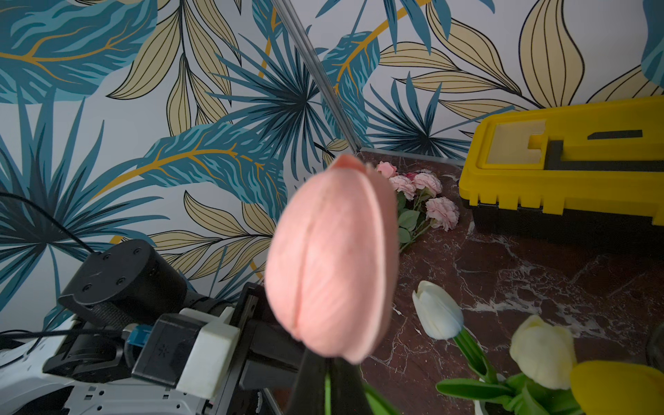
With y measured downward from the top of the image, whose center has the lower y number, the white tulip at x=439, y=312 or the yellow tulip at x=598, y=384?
The white tulip
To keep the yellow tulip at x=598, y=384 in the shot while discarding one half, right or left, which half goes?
Left
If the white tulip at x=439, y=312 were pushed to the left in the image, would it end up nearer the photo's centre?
Yes
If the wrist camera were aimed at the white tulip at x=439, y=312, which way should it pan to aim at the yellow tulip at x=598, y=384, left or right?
Right
